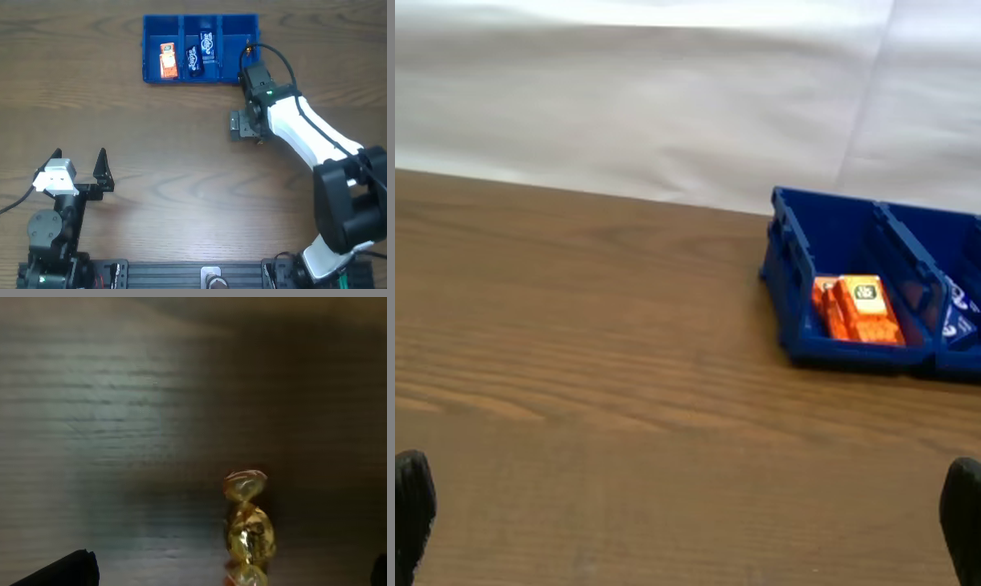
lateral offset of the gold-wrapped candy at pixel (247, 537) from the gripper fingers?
3 mm to the right
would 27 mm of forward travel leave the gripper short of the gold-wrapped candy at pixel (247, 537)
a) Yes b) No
b
